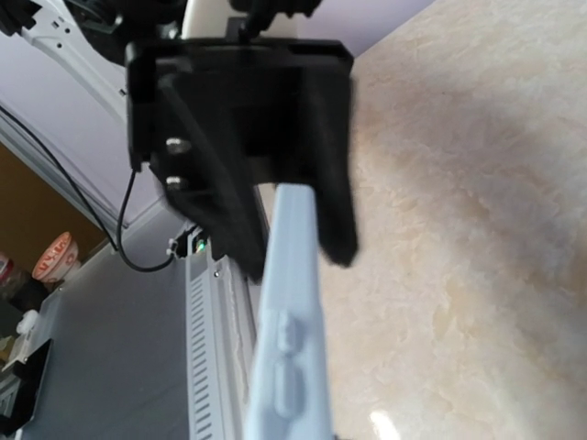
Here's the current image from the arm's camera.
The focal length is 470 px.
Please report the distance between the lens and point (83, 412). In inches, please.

Its depth is about 20.5 in.

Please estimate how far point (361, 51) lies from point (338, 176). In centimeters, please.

It comes to 66.0 cm.

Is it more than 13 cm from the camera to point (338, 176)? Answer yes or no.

Yes.

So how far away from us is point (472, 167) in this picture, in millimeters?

Roughly 402 mm.

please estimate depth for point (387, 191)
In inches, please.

Point (387, 191) sits about 18.0 in away.

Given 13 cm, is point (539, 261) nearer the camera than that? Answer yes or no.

No.

